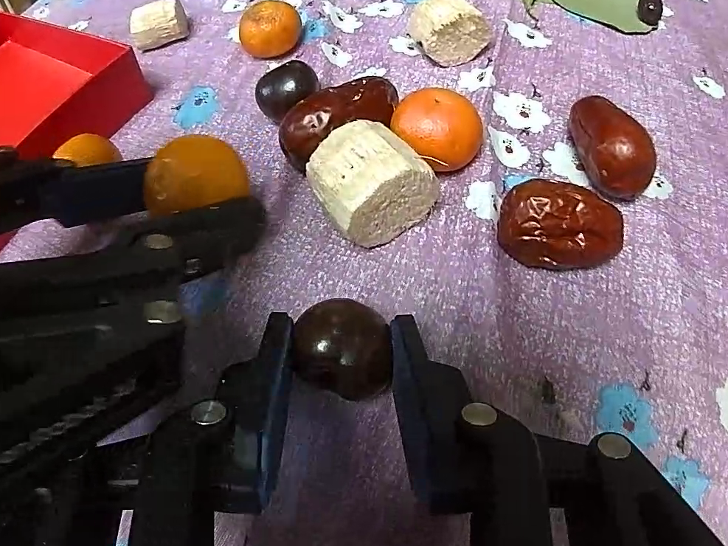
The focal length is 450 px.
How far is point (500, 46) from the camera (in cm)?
20.6
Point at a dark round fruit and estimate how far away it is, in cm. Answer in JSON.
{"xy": [341, 337], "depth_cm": 10.9}
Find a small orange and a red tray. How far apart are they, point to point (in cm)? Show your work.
Small orange: at (435, 121), depth ≈ 15.3 cm
Red tray: at (25, 84), depth ≈ 25.3 cm
Difference in the image plane ≈ 25.8 cm
Depth difference = 25.3 - 15.3 = 10.0 cm
Straight-line distance = √(difference in the image plane² + depth difference²) = √(25.8² + 10.0²) = 27.7 cm
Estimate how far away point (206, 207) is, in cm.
12.6
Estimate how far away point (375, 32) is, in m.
0.23
